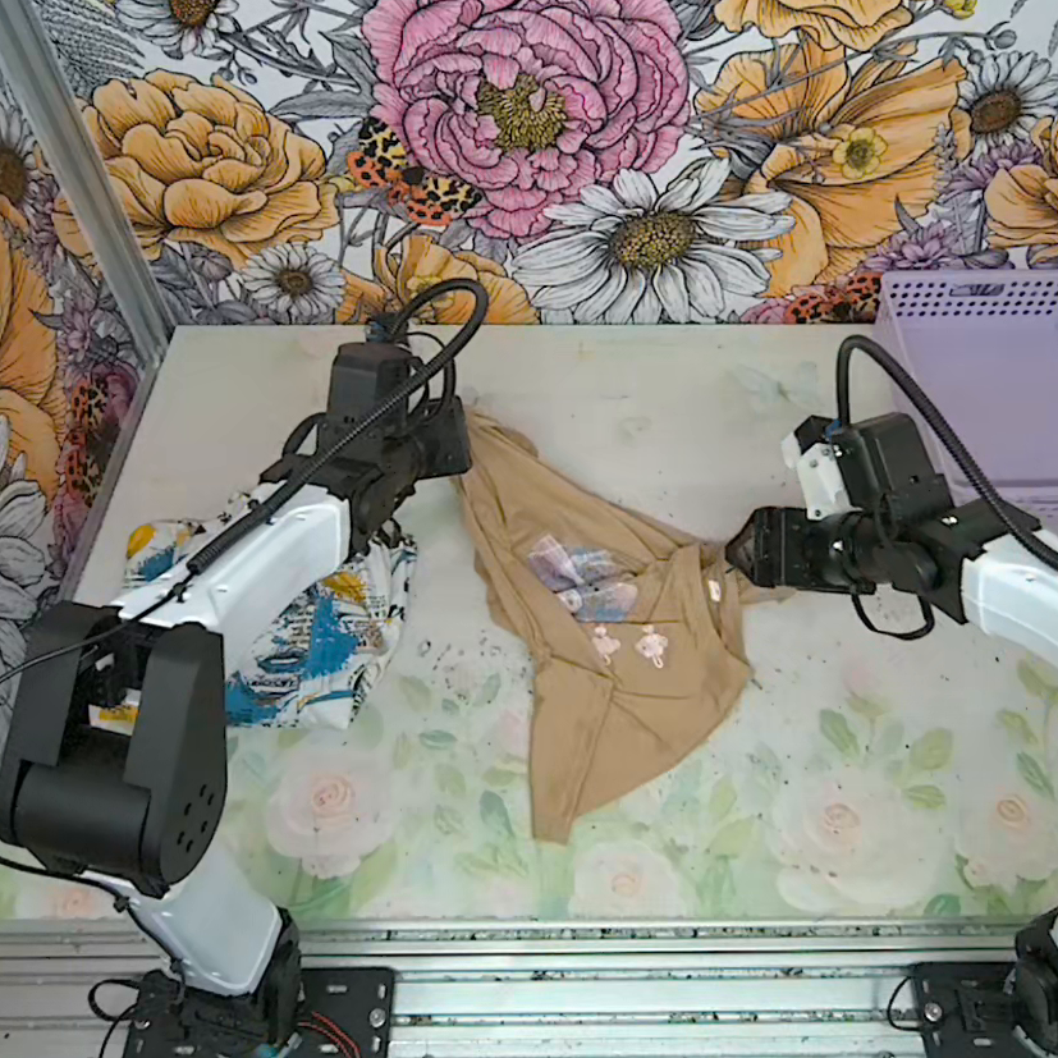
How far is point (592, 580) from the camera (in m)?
0.992
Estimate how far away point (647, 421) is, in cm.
115.0
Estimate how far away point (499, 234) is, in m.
1.164
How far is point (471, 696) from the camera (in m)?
0.927
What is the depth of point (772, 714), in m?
0.922
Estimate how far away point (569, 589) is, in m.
0.977
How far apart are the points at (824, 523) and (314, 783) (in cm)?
50.8
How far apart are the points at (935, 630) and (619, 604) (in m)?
0.337
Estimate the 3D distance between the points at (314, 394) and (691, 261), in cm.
48.8
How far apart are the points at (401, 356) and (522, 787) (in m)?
0.409
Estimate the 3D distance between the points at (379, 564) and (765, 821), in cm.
44.2
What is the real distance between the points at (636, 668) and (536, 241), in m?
0.522
